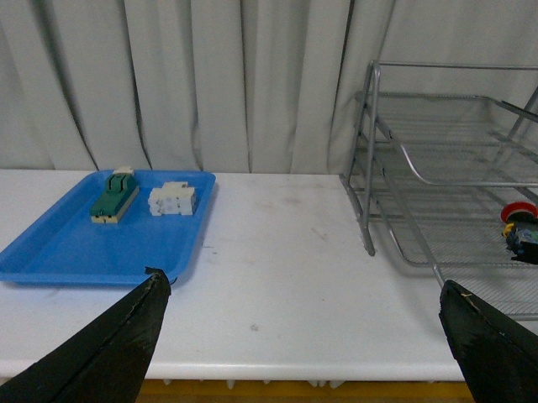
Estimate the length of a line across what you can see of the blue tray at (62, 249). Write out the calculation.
True span ≈ 27.2 cm
Opposite edges: (30, 226), (200, 228)
Span in pixels = √((200 − 30)² + (228 − 226)²) = 170 px
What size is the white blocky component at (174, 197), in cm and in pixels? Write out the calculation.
True span ≈ 8.4 cm
Opposite edges: (148, 199), (195, 197)
Span in pixels = √((195 − 148)² + (199 − 197)²) = 47 px
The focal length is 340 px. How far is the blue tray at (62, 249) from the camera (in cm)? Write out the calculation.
Depth = focal length × true span / span in pixels = 340 × 27.2 / 170 = 54.4 cm
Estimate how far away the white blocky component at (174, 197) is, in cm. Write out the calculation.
Depth = focal length × true span / span in pixels = 340 × 8.4 / 47 = 60.8 cm
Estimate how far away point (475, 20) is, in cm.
59.1
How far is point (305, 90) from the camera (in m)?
0.649
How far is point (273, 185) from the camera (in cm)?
73.5
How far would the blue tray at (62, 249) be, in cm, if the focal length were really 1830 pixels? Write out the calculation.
Depth = focal length × true span / span in pixels = 1830 × 27.2 / 170 = 292.8 cm
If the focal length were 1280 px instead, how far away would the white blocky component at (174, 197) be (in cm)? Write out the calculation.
Depth = focal length × true span / span in pixels = 1280 × 8.4 / 47 = 228.8 cm
